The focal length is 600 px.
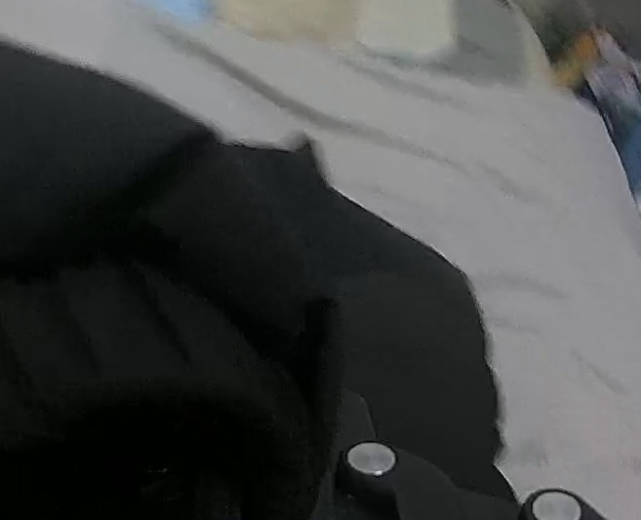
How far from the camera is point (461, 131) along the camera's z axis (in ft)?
2.864

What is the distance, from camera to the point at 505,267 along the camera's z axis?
78.1 cm

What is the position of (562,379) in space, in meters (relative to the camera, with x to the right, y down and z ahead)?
(0.314, 0.160, 0.726)

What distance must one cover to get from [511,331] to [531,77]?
0.521m

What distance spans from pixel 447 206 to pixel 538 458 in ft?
1.148

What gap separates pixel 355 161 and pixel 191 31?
11.36 inches

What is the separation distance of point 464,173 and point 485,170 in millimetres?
38

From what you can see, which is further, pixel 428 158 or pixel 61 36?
pixel 428 158

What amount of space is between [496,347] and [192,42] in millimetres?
555

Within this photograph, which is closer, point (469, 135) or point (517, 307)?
point (517, 307)

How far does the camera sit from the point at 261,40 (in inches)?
33.26

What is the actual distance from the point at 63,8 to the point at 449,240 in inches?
23.73

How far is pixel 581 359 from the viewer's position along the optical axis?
0.754 m

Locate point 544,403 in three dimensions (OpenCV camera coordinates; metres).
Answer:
(0.279, 0.183, 0.696)

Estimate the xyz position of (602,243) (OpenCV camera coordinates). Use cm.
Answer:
(45.1, -1.5, 88.4)

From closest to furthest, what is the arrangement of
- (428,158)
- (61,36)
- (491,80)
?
(61,36)
(428,158)
(491,80)

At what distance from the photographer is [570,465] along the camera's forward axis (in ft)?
2.172

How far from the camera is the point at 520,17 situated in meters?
1.083

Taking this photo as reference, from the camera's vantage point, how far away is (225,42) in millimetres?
797

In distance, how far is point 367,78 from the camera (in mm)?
872

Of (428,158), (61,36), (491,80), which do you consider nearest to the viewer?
(61,36)

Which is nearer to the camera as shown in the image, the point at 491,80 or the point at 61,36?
the point at 61,36

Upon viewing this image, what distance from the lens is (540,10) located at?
4.001ft
